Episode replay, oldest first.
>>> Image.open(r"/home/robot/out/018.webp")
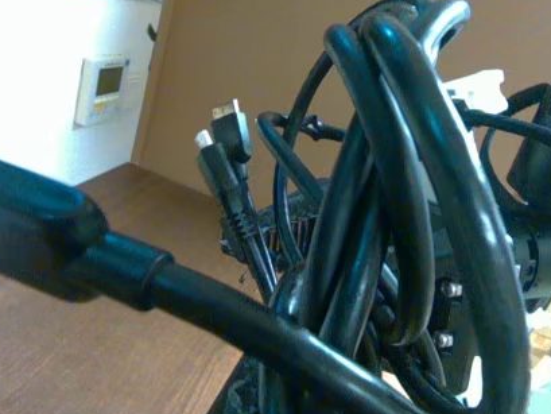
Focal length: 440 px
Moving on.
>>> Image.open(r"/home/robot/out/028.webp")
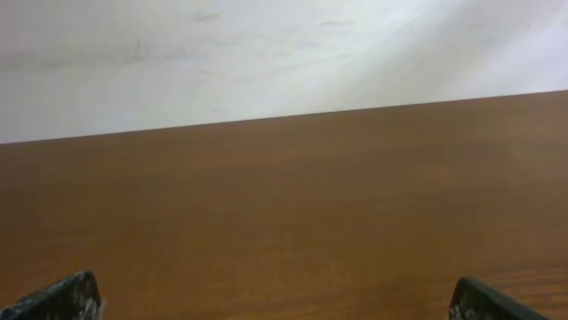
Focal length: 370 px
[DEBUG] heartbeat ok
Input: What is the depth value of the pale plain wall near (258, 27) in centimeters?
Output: 55.9 cm.
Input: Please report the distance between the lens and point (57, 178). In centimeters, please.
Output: 49.9 cm.
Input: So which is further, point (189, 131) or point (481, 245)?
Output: Point (189, 131).
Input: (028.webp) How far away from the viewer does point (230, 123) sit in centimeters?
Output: 62.0 cm.
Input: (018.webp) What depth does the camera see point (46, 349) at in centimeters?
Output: 53.9 cm.
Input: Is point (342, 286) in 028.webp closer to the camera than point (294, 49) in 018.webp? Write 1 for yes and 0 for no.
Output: 1
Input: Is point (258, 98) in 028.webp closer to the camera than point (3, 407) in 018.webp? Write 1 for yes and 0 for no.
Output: 0
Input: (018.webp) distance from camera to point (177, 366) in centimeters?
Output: 57.7 cm.
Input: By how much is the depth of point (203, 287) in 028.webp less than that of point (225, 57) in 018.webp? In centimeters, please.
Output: 63.6 cm.
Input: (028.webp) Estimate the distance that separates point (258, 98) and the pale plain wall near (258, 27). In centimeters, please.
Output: 11.3 cm.
